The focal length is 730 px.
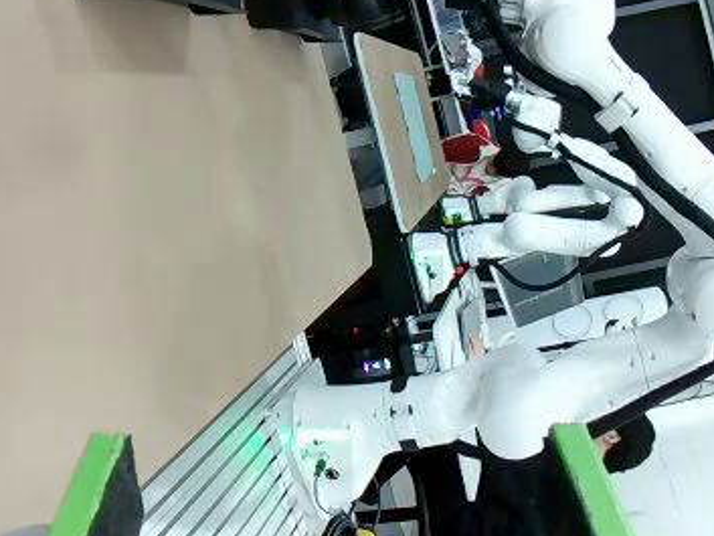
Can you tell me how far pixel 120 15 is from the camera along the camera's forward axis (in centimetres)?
59.9

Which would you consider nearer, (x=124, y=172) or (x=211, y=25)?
(x=124, y=172)

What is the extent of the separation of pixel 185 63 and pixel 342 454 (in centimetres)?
62.7

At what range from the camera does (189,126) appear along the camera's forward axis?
696 millimetres

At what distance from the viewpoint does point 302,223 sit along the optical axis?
0.95 m

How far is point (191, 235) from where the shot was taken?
2.168ft

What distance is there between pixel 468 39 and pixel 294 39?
13.157ft

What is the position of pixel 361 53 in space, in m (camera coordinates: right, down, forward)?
(0.013, -0.614, 2.044)

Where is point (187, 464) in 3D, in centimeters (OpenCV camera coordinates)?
(-19.7, 22.9, 81.9)

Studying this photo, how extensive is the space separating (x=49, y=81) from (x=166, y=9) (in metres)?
0.24

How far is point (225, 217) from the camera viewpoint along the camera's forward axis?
0.73 meters

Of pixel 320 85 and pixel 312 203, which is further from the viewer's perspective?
pixel 320 85

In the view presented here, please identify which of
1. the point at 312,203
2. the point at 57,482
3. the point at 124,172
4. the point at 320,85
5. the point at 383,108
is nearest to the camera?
the point at 57,482

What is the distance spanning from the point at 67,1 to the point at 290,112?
1.597ft

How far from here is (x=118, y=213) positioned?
55.1cm

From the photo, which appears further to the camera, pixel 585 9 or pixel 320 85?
pixel 320 85

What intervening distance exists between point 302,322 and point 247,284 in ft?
0.48

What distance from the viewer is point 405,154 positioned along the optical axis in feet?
7.69

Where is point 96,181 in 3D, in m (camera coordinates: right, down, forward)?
(-0.198, -0.065, 0.529)

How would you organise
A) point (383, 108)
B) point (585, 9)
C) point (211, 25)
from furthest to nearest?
point (383, 108) → point (585, 9) → point (211, 25)

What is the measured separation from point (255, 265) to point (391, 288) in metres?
1.39

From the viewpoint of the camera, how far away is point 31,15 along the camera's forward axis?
476 millimetres

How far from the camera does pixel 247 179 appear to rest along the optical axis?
2.648ft
